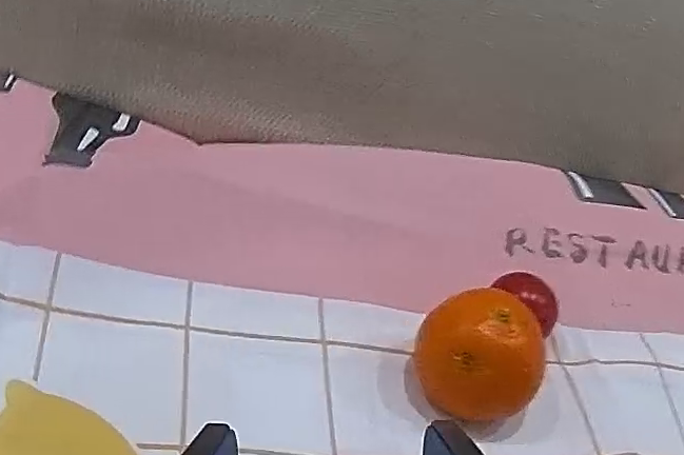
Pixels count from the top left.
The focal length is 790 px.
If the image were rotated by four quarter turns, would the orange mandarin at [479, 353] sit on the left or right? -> right
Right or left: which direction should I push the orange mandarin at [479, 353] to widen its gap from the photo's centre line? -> right
